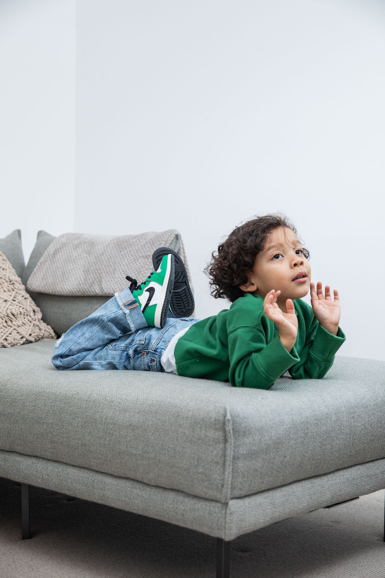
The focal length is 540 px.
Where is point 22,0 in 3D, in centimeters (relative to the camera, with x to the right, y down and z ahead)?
(-99, -167, 313)

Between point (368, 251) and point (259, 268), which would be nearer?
point (259, 268)

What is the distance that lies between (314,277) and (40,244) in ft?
4.12

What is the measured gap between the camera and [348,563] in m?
1.25

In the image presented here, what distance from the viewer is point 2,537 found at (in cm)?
136

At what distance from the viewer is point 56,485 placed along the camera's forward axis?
122 centimetres

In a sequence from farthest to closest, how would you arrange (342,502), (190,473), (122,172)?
(122,172) > (342,502) > (190,473)

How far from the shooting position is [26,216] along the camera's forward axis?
3068mm

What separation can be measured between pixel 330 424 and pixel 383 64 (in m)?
1.80

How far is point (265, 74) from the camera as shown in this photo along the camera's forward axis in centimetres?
258

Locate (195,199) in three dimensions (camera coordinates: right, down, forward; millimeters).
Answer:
(15, -465, 2826)

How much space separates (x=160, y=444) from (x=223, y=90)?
7.05ft

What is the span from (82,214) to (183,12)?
1.28m

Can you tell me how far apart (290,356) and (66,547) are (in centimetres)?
74

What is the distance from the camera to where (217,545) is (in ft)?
3.33

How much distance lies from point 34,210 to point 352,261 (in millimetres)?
1806

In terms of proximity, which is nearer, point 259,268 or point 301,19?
point 259,268

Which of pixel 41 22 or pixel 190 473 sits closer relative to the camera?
pixel 190 473

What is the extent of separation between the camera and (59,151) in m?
3.28

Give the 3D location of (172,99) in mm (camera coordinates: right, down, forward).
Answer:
(-110, -1029, 2936)

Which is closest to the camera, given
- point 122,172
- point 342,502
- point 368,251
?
point 342,502

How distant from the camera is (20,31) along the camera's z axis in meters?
3.08

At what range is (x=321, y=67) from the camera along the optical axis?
7.95ft
